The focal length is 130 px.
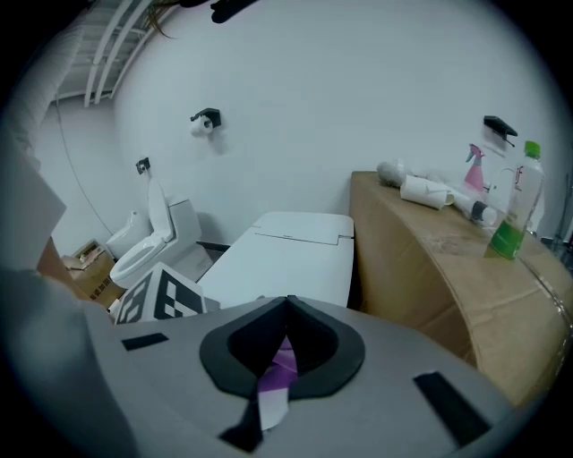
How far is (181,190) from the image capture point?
40.07 inches

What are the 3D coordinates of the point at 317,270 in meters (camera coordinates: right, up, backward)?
(0.075, -0.098, -0.323)

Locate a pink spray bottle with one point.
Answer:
[474,170]

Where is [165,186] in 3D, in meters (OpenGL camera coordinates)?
(-1.232, 0.450, -1.063)

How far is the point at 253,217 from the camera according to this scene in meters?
0.927

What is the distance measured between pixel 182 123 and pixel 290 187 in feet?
3.104

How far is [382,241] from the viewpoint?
21.2cm

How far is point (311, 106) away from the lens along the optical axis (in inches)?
19.38

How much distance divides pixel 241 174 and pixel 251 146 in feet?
0.611

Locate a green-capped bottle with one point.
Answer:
(515,210)

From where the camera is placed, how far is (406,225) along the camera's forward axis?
0.486 feet

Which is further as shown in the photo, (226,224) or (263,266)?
(226,224)

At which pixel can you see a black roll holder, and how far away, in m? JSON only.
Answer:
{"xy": [214, 117], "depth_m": 0.600}

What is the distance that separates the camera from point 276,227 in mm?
513

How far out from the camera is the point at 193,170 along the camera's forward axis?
2.835ft

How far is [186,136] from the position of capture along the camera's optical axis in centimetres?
72.8

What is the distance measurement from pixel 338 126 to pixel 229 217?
0.919 meters

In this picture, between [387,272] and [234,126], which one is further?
[234,126]

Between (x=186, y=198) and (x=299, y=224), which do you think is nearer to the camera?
(x=299, y=224)

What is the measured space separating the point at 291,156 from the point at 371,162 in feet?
1.296
